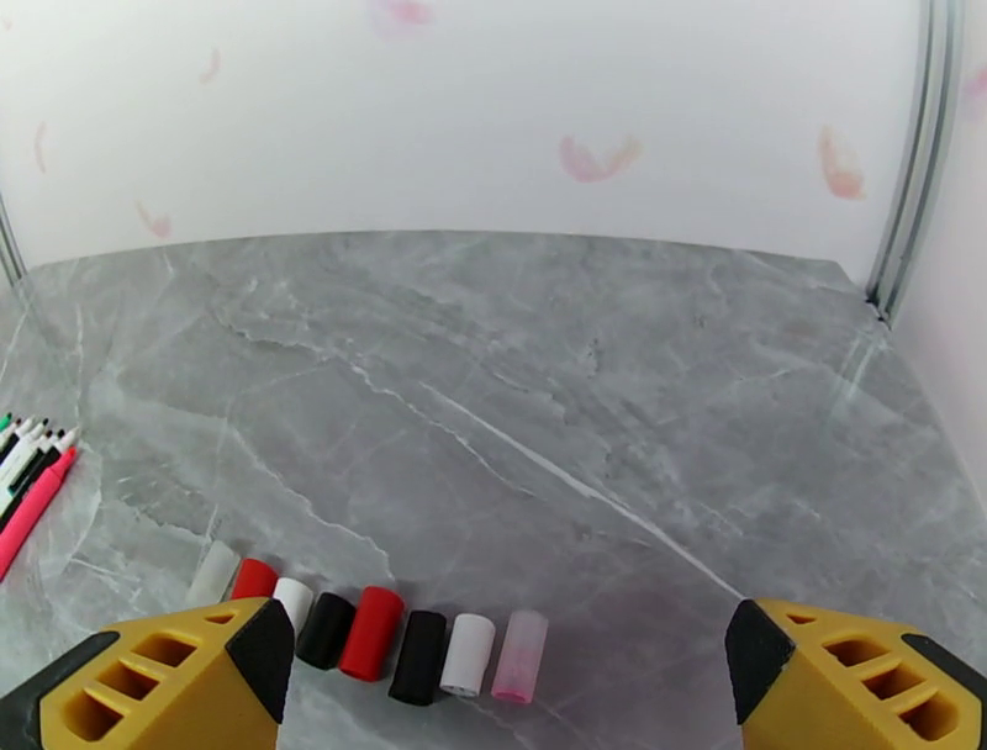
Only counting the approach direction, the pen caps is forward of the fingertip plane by 5.6 centimeters.
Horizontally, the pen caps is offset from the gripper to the left.
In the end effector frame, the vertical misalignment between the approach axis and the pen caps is 8.2 centimeters down.
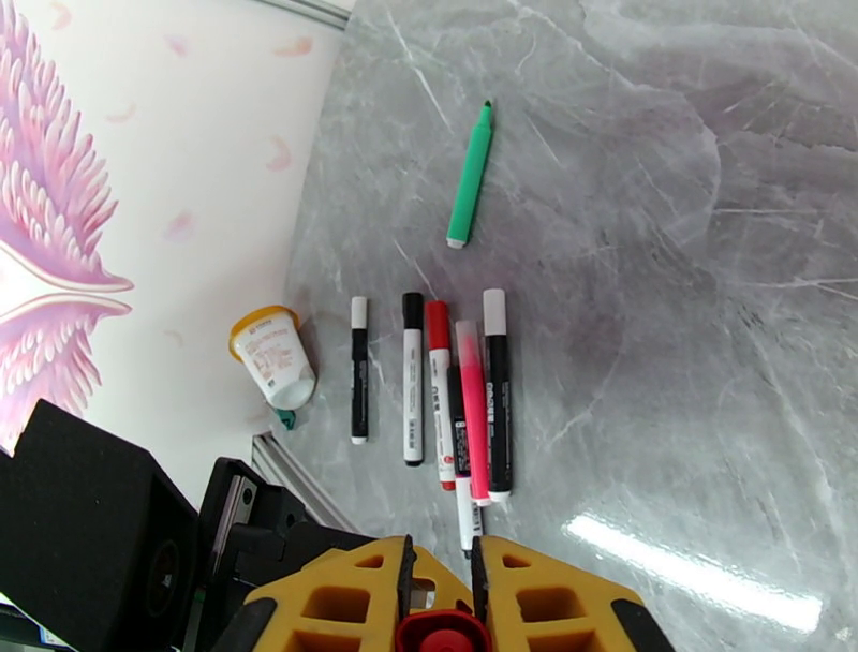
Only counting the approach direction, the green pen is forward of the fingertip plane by 29.2 centimeters.
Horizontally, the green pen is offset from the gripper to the right.
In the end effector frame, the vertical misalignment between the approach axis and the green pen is 3.8 centimeters up.
